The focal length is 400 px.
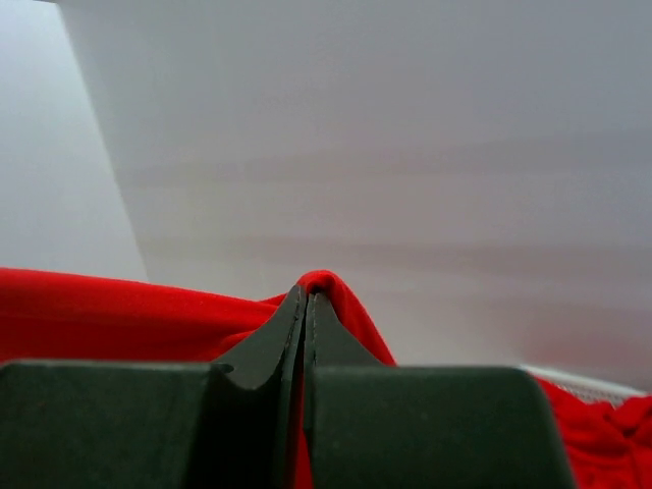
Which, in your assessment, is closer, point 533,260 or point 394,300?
point 533,260

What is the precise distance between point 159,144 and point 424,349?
0.769m

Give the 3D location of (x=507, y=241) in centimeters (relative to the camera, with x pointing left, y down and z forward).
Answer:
(-32.9, -1.6, 72.0)

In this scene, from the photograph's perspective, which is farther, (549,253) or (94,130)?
(94,130)

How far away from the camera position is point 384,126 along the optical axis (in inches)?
28.41

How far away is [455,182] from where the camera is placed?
0.714 metres

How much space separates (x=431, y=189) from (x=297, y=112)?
0.972 ft

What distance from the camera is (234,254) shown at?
974 mm

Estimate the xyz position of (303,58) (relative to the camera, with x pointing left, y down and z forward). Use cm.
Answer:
(4.3, -35.3, 72.8)

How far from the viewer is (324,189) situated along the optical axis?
81.7 centimetres

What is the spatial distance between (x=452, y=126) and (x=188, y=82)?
549 millimetres

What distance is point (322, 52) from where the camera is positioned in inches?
28.00

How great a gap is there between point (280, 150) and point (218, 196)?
0.205m

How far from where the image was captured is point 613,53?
0.561 metres

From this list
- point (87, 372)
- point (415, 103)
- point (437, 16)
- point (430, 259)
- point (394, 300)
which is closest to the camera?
point (87, 372)

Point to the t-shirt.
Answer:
[103,311]

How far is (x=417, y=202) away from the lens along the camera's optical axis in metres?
0.754

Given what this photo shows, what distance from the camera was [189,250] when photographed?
1.026 meters
